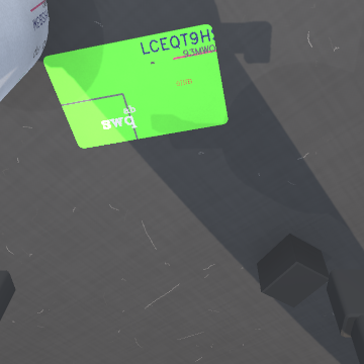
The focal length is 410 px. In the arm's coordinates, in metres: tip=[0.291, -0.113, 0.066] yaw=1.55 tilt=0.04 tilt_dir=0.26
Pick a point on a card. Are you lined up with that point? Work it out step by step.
Card: at (141, 86)
Going straight down, the gripper lands at: (184, 79)
Gap right in the picture ≈ -0.023 m
Gap up in the picture ≈ -0.002 m
Picture right, in the arm's axes = (cos(yaw), sin(yaw)) = (cos(1.55), sin(1.55)) = (0.021, 1.000)
Picture up, in the arm's axes = (-sin(yaw), cos(yaw)) = (-1.000, 0.021)
Move = gap right × picture right + gap up × picture up = -0.023 × (0.021, 1.000) + (-0.002) × (-1.000, 0.021) = (0.002, -0.023) m
New position = tip + move = (0.291, -0.113) + (0.002, -0.023) = (0.293, -0.136) m
Distance to move = √(0.002² + (-0.023)²) = 0.023 m
Lined up (within 0.02 m)? 0.023 ≥ 0.02, so no
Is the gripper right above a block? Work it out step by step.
Block: at (292, 271)
Going straight down, the gripper lands at: (184, 79)
Gap right in the picture ≈ 0.063 m
Gap up in the picture ≈ -0.115 m
Picture right, in the arm's axes = (cos(yaw), sin(yaw)) = (cos(1.55), sin(1.55)) = (0.021, 1.000)
Picture up, in the arm's axes = (-sin(yaw), cos(yaw)) = (-1.000, 0.021)
Move = gap right × picture right + gap up × picture up = 0.063 × (0.021, 1.000) + (-0.115) × (-1.000, 0.021) = (0.116, 0.061) m
New position = tip + move = (0.291, -0.113) + (0.116, 0.061) = (0.407, -0.052) m
Distance to move = √(0.116² + 0.061²) = 0.131 m
Lined up (within 0.02 m)? 0.131 ≥ 0.02, so no
